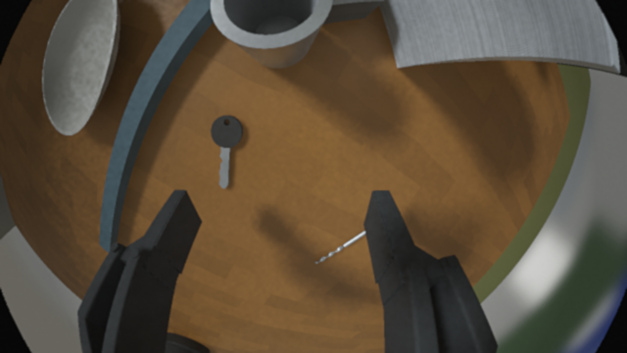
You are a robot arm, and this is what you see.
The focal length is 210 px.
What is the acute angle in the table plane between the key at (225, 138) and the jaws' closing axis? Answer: around 88°
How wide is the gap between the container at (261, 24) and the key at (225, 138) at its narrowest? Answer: around 3 centimeters
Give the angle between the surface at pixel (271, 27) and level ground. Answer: around 0°
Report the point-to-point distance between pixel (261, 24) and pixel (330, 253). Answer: around 17 centimeters
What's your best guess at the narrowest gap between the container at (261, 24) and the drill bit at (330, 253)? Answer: around 13 centimeters
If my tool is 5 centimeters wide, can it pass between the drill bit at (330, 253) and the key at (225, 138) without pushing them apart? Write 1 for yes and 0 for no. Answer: 1
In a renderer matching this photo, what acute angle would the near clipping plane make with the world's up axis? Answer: around 67°
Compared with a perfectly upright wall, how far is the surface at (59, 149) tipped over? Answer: around 90°
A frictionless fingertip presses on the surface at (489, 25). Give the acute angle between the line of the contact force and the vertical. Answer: around 90°
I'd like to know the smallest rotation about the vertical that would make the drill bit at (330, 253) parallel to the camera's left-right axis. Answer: around 37°
